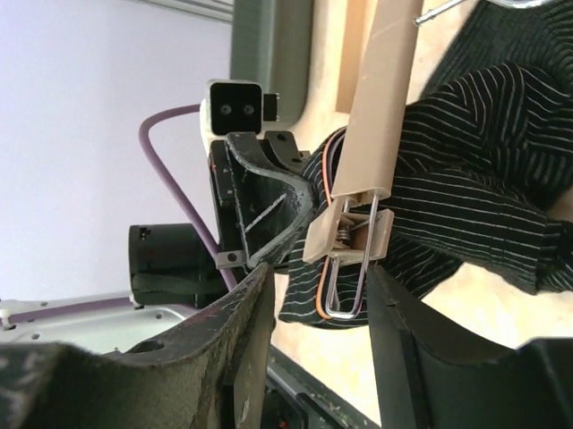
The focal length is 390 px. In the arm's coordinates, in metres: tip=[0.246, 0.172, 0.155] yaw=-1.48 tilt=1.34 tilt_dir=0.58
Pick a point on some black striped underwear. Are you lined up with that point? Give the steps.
Black striped underwear: pixel (493, 158)
Going straight down, the gripper lands at: (560, 274)
Offset right in the picture ≈ -0.008 m
Offset up in the picture ≈ 0.063 m
Picture right, in the arm's axes = (cos(yaw), sin(yaw)) = (cos(-1.48), sin(-1.48)) = (0.091, -0.996)
Picture up, in the arm's axes = (-sin(yaw), cos(yaw)) = (0.996, 0.091)
Move = offset right * picture right + offset up * picture up = -0.008 * (0.091, -0.996) + 0.063 * (0.996, 0.091) = (0.062, 0.014) m
Target = tip + move = (0.246, 0.172) + (0.062, 0.014) = (0.308, 0.186) m
Length of the move = sqrt(0.062^2 + 0.014^2) = 0.064 m
Lined up (within 0.02 m)? 0.064 >= 0.02, so no
